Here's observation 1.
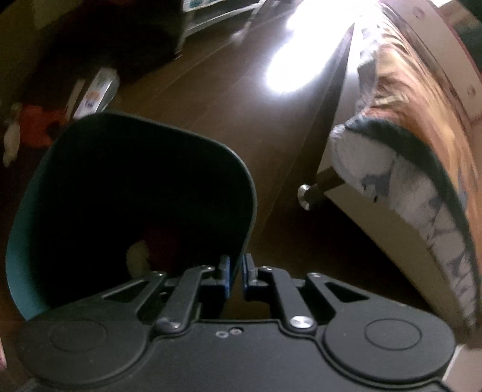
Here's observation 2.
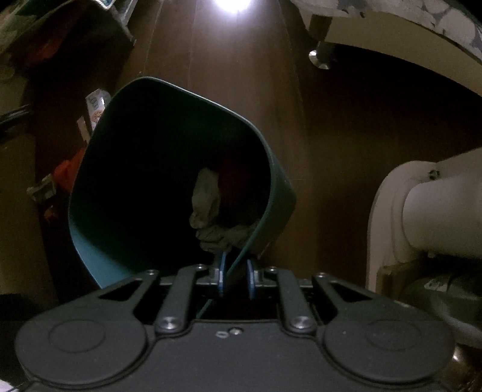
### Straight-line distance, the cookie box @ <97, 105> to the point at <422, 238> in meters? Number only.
0.827

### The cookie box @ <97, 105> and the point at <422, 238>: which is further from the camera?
cookie box @ <97, 105>

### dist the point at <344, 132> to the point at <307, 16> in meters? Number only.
0.274

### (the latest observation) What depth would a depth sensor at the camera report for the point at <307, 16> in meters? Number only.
0.292

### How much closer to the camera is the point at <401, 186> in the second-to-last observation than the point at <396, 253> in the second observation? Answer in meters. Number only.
0.140

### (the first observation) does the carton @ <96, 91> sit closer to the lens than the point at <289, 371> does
No

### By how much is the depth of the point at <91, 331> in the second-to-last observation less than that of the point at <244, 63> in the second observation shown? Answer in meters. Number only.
0.447

